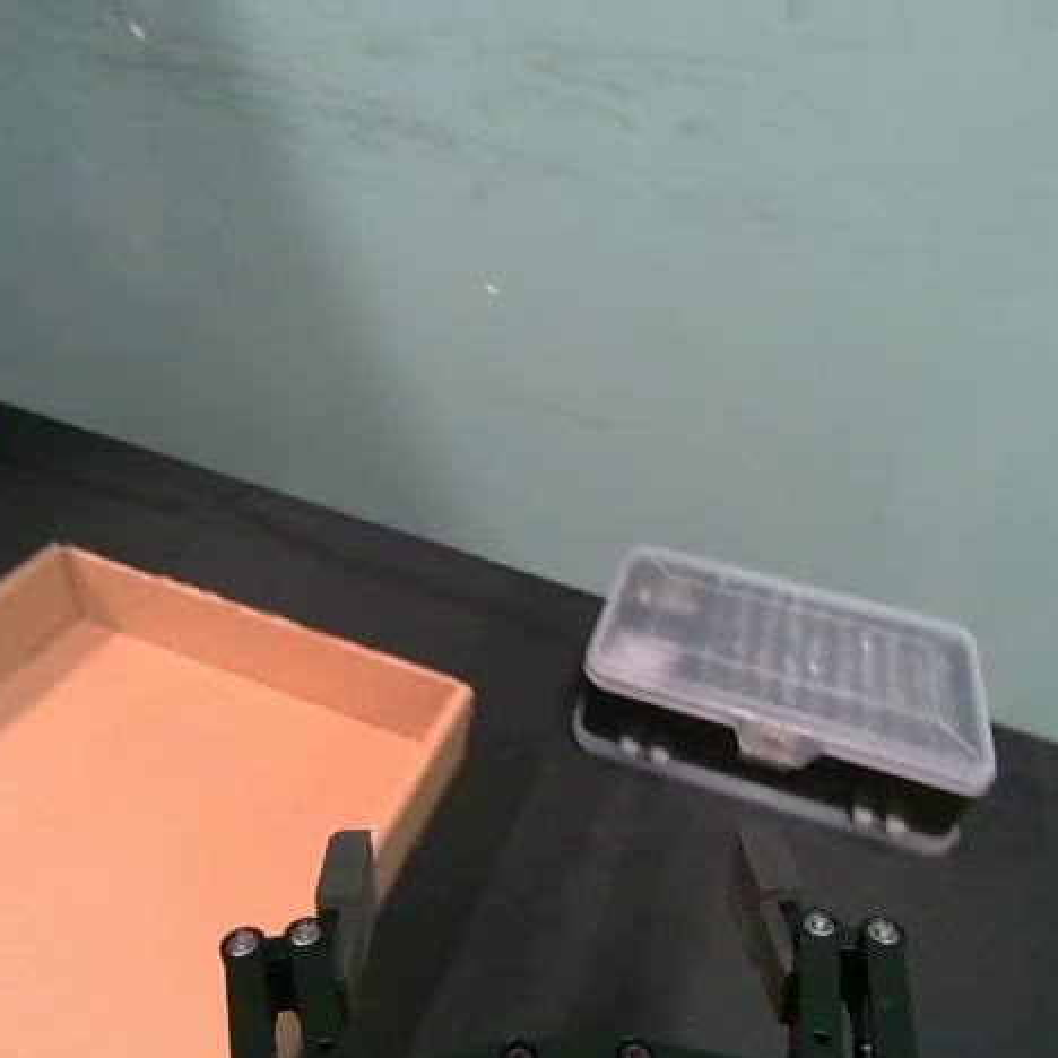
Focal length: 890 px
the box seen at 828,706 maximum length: 15.3 centimeters
